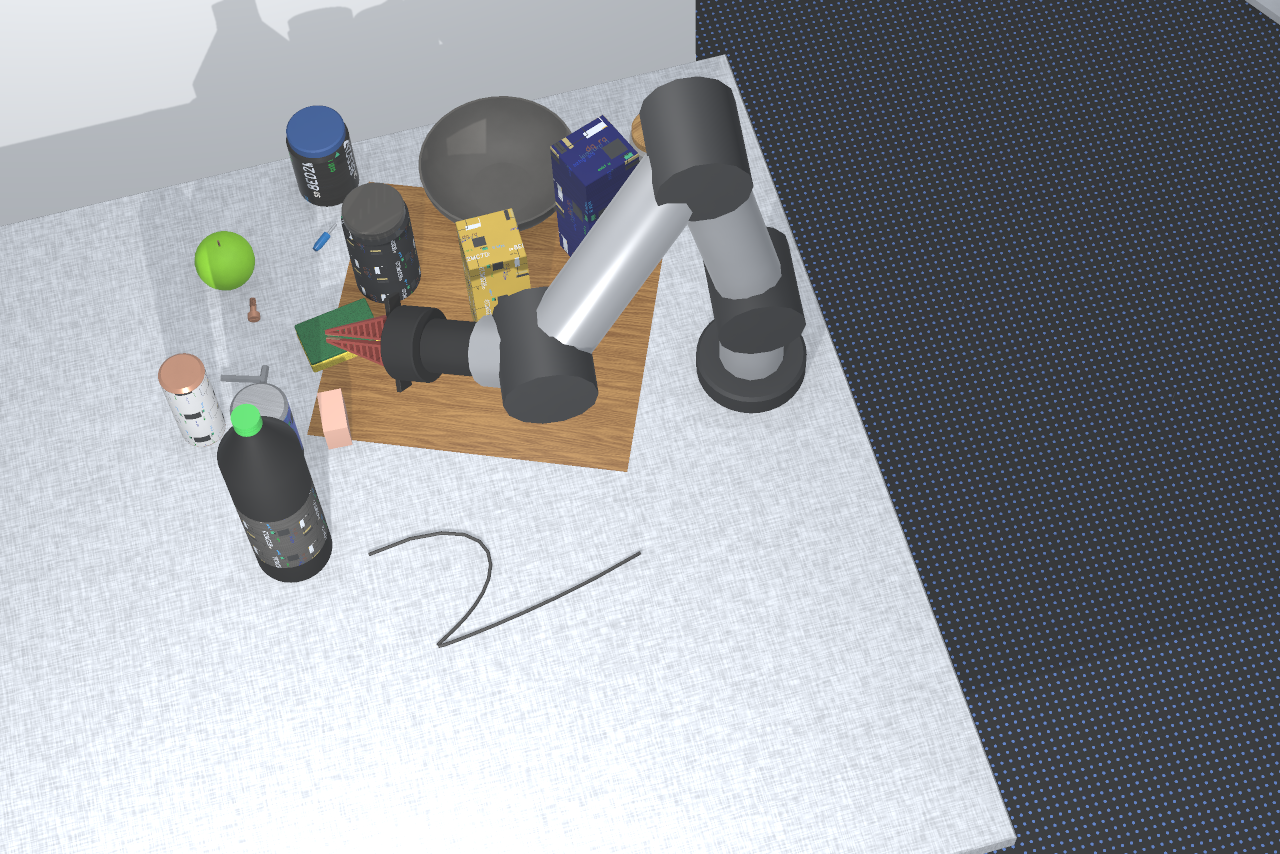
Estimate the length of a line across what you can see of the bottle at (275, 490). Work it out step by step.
Physical size ≈ 8.7 cm
Edge pixels: (235, 507), (311, 477)
Size in the image = √((311 - 235)² + (507 - 477)²) = 82 px
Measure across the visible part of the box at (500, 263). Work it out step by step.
Physical size ≈ 7.0 cm
Edge pixels: (464, 270), (526, 259)
Size in the image = √((526 - 464)² + (270 - 259)²) = 63 px
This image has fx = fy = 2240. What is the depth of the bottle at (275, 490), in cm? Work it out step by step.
Depth = focal length × physical size / size in the image = 2240 × 8.7 / 82 = 237.7 cm
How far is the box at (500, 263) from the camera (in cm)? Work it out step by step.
Depth = focal length × physical size / size in the image = 2240 × 7.0 / 63 = 248.9 cm
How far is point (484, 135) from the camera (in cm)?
280.6
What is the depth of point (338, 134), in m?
2.69
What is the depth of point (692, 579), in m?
2.53
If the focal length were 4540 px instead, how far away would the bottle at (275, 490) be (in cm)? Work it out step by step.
Depth = focal length × physical size / size in the image = 4540 × 8.7 / 82 = 481.7 cm
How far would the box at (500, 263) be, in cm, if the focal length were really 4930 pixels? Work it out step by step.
Depth = focal length × physical size / size in the image = 4930 × 7.0 / 63 = 547.8 cm
